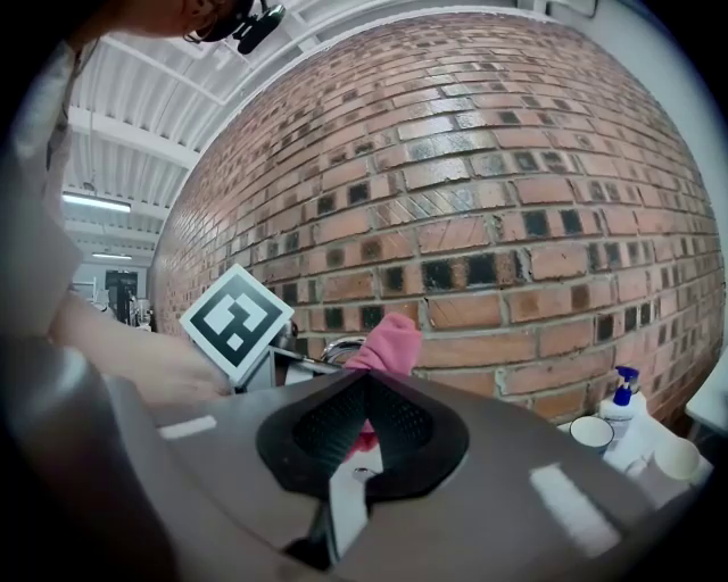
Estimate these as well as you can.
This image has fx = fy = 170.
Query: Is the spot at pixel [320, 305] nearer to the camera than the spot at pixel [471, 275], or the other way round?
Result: The spot at pixel [471, 275]
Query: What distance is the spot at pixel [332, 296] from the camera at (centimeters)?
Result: 33.0 centimeters
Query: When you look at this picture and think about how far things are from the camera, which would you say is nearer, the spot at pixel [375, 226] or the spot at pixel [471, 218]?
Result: The spot at pixel [471, 218]
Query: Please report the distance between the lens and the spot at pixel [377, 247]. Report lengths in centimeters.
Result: 29.7 centimeters
